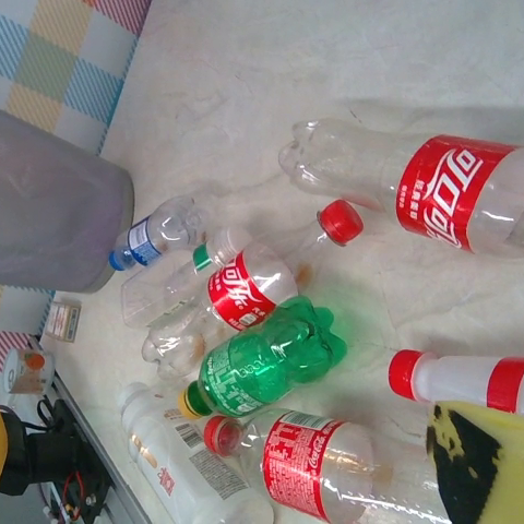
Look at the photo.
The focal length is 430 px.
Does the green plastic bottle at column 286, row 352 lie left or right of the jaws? right
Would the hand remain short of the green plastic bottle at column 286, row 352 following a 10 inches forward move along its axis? No
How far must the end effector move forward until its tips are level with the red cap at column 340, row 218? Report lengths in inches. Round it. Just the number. 9
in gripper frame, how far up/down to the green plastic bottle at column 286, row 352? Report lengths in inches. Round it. 4 down
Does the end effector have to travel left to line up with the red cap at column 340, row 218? No
